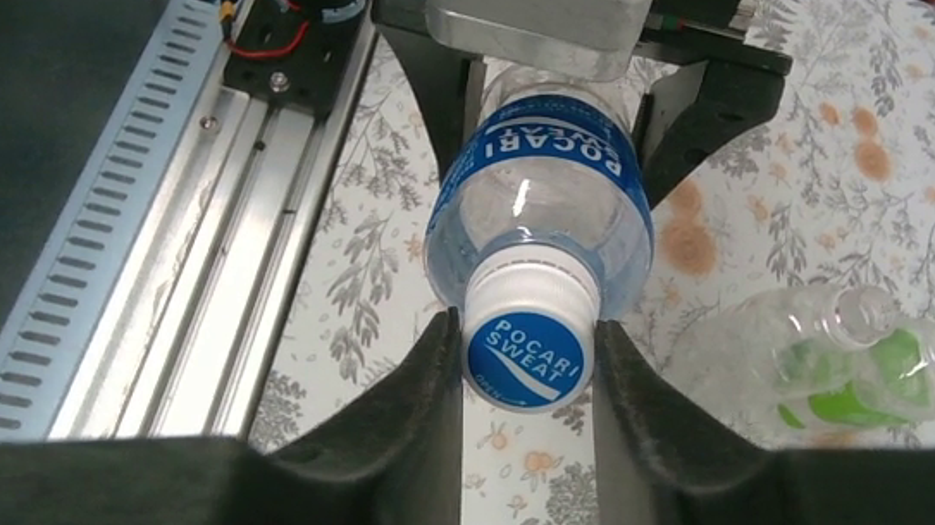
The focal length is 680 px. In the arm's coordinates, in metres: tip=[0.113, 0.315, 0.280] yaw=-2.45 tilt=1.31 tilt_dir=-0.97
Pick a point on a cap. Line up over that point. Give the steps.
Cap: pixel (532, 296)
Where the gripper would land: (534, 333)
Error right in the image ~ -0.005 m
Error up in the image ~ 0.004 m
Image right, in the arm's axes = (cos(yaw), sin(yaw)) = (cos(-2.45), sin(-2.45)) = (-0.770, -0.638)
Image up, in the arm's axes = (-sin(yaw), cos(yaw)) = (0.638, -0.770)
Move = error right * image right + error up * image up = -0.005 * (-0.770, -0.638) + 0.004 * (0.638, -0.770) = (0.006, 0.000) m
Target = tip + move = (0.113, 0.315) + (0.006, 0.000) = (0.119, 0.315) m
Distance to move = sqrt(0.006**2 + 0.000**2) = 0.006 m
Lined up before moving (within 0.02 m)? 0.006 < 0.02, so yes
